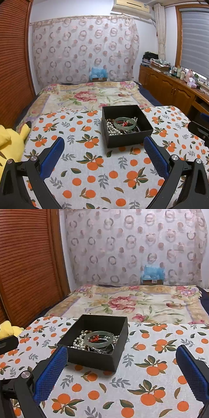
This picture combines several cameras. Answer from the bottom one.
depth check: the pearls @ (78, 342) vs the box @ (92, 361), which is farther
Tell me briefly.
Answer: The pearls is more distant.
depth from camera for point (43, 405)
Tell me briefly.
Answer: About 7.8 inches.
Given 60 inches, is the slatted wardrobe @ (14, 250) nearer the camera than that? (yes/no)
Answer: Yes
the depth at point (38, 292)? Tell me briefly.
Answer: Approximately 43.8 inches.
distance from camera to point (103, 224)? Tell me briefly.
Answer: Maybe 70.3 inches.
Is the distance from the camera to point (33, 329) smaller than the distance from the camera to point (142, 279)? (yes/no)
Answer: Yes
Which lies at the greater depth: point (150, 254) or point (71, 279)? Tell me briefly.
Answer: Point (71, 279).
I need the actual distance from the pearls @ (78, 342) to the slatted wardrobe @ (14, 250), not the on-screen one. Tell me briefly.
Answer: Best guess: 38.0 inches.
